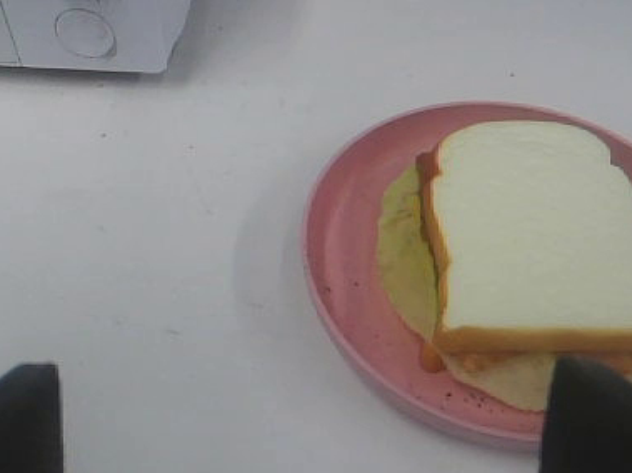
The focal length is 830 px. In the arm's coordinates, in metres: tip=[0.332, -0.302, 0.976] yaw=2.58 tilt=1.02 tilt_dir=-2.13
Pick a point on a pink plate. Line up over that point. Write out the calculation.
Pink plate: at (347, 253)
Where the gripper would land: below the picture
Offset right in the picture: about 0.029 m
Offset up in the picture: about 0.198 m
Picture right, in the arm's axes = (cos(yaw), sin(yaw)) = (cos(2.58), sin(2.58)) = (-0.846, 0.533)
Picture up, in the arm's axes = (-sin(yaw), cos(yaw)) = (-0.533, -0.846)
Move = offset right * picture right + offset up * picture up = 0.029 * (-0.846, 0.533) + 0.198 * (-0.533, -0.846) = (-0.130, -0.152) m
Target = tip + move = (0.332, -0.302) + (-0.130, -0.152) = (0.202, -0.454) m
Distance to move = sqrt((-0.130)^2 + (-0.152)^2) = 0.200 m
Lined up already (within 0.02 m)? 0.200 >= 0.02, so no
